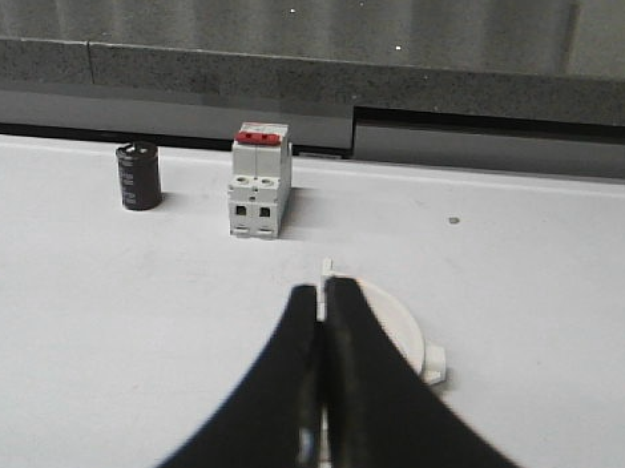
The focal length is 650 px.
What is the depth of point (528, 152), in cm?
59.3
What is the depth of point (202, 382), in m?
0.356
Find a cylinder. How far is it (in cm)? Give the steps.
Location: (136, 156)
Edges: (135, 141), (144, 208)
Apparent span = √((144 - 135)² + (208 - 141)²) = 68 px
Actual span ≈ 5.3 cm
Distance from the camera = focal length × actual span / apparent span = 650 × 5.3 / 68 = 50.7 cm
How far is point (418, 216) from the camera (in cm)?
51.8
